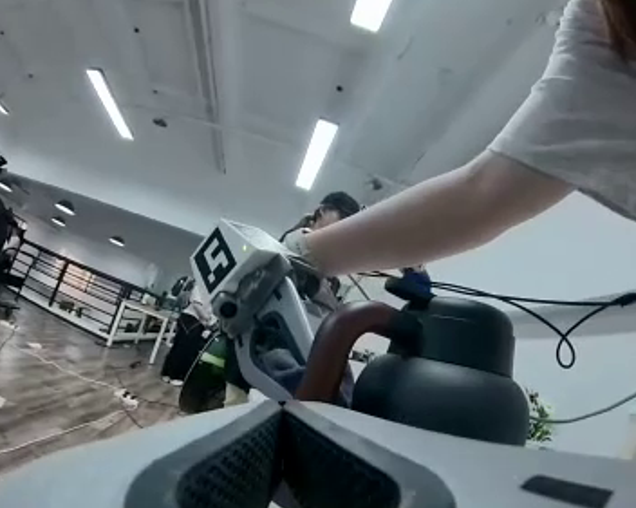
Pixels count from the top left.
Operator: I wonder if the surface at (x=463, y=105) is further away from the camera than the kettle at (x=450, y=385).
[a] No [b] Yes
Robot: b
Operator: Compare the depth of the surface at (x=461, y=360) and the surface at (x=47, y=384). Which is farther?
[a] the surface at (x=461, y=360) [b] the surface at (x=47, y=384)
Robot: b
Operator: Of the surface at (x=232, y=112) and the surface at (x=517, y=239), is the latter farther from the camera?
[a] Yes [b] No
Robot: b
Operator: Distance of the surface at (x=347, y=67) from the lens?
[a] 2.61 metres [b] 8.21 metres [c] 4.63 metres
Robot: a
